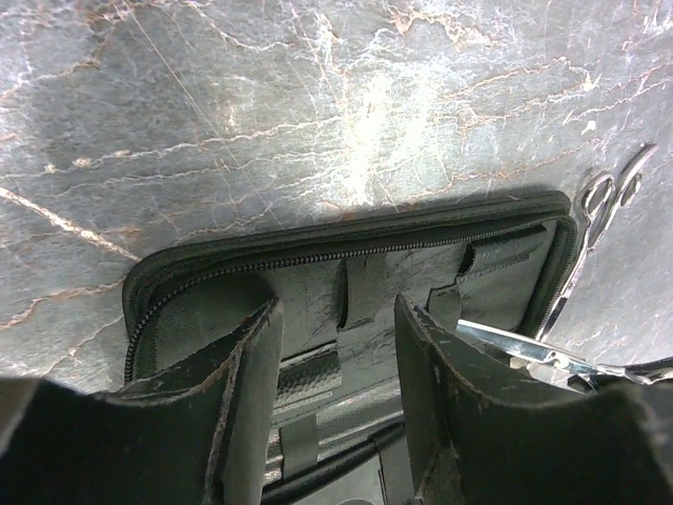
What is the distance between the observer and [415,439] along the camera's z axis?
0.105 m

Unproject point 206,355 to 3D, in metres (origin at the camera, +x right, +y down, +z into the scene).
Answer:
(-0.031, 0.023, 0.092)

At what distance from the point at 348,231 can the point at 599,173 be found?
173 millimetres

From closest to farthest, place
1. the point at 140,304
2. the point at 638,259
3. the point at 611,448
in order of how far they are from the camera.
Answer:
the point at 611,448, the point at 140,304, the point at 638,259

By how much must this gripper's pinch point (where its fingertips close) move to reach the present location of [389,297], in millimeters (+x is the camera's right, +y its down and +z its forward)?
(23, 0, 35)

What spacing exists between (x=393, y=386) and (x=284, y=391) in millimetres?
66

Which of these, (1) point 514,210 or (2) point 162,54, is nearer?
(2) point 162,54

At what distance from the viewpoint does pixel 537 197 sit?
21.3 cm

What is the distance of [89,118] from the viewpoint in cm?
10.3

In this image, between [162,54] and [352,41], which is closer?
[162,54]

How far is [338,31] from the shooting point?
0.125 m

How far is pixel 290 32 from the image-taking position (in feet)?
0.386

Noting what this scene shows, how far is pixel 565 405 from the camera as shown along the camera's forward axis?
0.135 feet

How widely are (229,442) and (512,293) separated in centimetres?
20.3

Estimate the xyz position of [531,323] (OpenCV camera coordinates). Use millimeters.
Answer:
(119, 43, 257)

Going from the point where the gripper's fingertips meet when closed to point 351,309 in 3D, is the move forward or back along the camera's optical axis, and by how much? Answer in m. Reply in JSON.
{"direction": "forward", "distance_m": 0.022}

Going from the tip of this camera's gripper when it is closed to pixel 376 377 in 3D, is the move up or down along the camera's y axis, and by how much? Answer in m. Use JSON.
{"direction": "down", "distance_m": 0.042}

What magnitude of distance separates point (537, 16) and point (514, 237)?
0.320 ft

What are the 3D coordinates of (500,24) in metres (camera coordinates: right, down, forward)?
(0.059, -0.087, 0.154)

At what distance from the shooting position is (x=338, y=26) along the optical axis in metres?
0.124

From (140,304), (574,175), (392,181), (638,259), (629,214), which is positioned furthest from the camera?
(638,259)

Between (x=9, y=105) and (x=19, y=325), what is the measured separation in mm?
61

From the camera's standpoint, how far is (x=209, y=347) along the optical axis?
9.7 cm

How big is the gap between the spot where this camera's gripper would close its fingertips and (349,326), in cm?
3.0

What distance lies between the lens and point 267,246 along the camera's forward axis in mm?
141

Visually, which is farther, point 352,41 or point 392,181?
point 392,181

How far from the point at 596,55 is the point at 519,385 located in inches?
7.37
